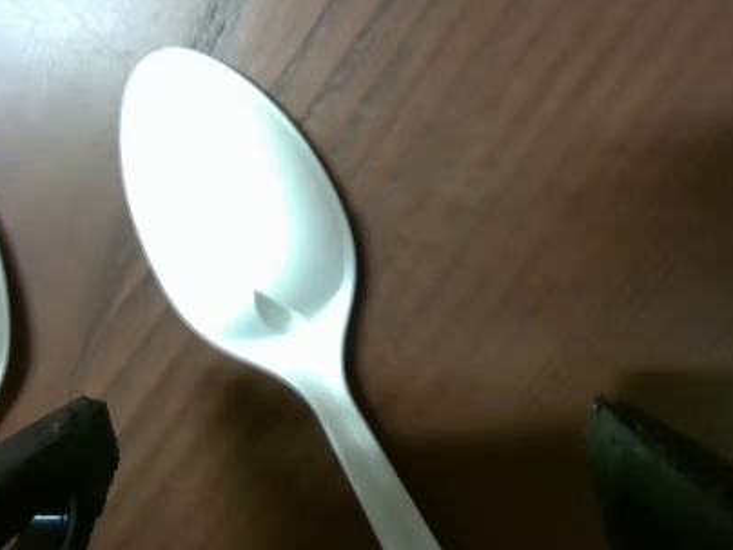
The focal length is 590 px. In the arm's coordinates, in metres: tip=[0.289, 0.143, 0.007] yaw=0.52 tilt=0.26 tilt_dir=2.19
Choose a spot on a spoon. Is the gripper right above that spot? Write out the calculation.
Spoon: at (236, 211)
Where the gripper would land: (341, 372)
Error right in the image ≈ -0.020 m
Error up in the image ≈ 0.032 m
Image right, in the arm's axes = (cos(yaw), sin(yaw)) = (cos(0.52), sin(0.52)) = (0.868, 0.497)
Image up, in the arm's axes = (-sin(yaw), cos(yaw)) = (-0.497, 0.868)
Move = error right × image right + error up × image up = -0.020 × (0.868, 0.497) + 0.032 × (-0.497, 0.868) = (-0.033, 0.018) m
Target = tip + move = (0.289, 0.143) + (-0.033, 0.018) = (0.256, 0.161) m
Distance to move = √((-0.033)² + 0.018²) = 0.038 m
Lined up (within 0.02 m)? 0.038 ≥ 0.02, so no
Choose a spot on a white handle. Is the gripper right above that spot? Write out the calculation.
White handle: at (389, 507)
Where the gripper would land: (341, 372)
Error right in the image ≈ 0.010 m
Error up in the image ≈ -0.030 m
Image right, in the arm's axes = (cos(yaw), sin(yaw)) = (cos(0.52), sin(0.52)) = (0.868, 0.497)
Image up, in the arm's axes = (-sin(yaw), cos(yaw)) = (-0.497, 0.868)
Move = error right × image right + error up × image up = 0.010 × (0.868, 0.497) + (-0.030) × (-0.497, 0.868) = (0.024, -0.021) m
Target = tip + move = (0.289, 0.143) + (0.024, -0.021) = (0.313, 0.122) m
Distance to move = √(0.024² + (-0.021)²) = 0.032 m
Lined up (within 0.02 m)? 0.032 ≥ 0.02, so no
